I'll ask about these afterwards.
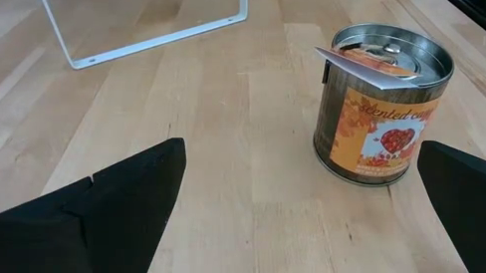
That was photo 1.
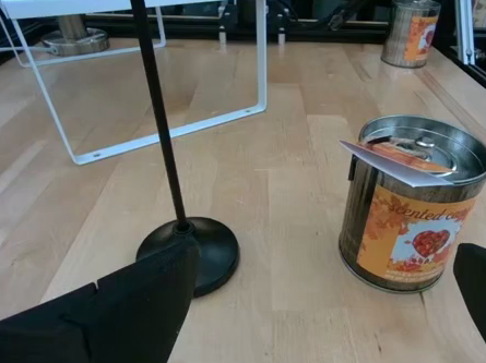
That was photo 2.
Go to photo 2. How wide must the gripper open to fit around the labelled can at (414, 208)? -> 7.0cm.
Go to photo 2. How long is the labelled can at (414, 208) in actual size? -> 11.2cm.
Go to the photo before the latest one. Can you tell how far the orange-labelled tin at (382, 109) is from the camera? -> 18.6cm.
